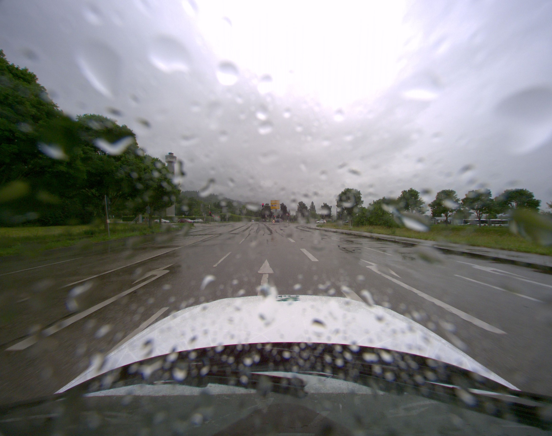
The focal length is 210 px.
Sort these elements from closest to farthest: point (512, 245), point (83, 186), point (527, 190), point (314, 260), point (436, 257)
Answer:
point (314, 260), point (436, 257), point (512, 245), point (83, 186), point (527, 190)

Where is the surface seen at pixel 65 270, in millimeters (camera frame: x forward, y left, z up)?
(6639, 6876, -1716)

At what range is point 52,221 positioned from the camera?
144ft

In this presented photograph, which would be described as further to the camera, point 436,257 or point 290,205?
point 290,205

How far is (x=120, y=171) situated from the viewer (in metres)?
19.7

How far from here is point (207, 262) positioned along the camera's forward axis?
24.7 feet

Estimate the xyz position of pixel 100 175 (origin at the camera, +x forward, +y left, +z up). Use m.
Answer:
(18.98, 16.50, 3.71)

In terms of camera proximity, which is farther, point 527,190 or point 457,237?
point 527,190

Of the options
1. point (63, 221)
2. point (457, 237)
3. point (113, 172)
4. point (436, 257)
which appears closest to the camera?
point (436, 257)

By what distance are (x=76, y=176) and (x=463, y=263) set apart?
24657 millimetres

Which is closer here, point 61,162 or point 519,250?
point 519,250

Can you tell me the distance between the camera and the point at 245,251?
955 cm

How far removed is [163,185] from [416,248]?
3091 centimetres

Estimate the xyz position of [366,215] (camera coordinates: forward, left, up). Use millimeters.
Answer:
(42832, -17913, 352)

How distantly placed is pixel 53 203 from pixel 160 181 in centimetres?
4052

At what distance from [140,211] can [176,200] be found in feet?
71.0

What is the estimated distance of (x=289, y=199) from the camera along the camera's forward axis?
197 ft

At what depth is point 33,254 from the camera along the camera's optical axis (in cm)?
1005

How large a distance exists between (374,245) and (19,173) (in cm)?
2601

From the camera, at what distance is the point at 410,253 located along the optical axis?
29.6ft

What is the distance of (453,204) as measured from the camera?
51.8 meters

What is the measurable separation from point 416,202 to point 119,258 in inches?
2384

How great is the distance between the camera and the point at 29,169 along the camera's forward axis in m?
16.1
